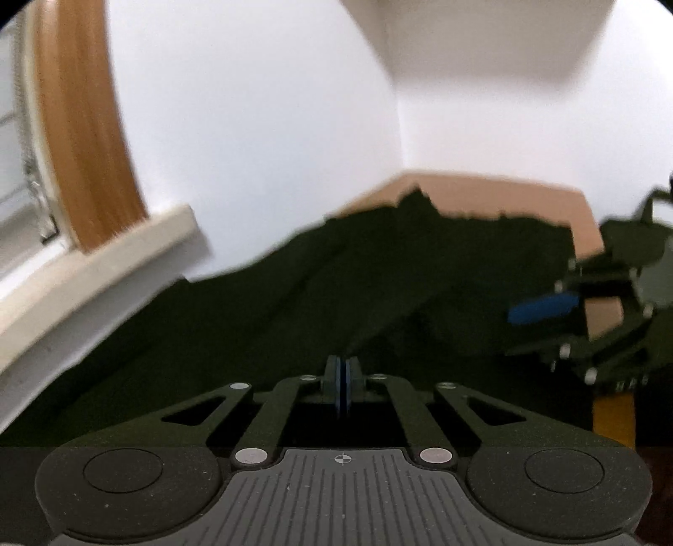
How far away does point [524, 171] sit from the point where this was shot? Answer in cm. approx. 56.7cm
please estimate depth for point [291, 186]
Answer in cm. approx. 41.0cm
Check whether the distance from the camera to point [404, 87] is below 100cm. yep
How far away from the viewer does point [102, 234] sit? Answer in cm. approx. 21.5cm
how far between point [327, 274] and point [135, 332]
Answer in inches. approx. 7.7in
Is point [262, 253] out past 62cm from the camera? nope
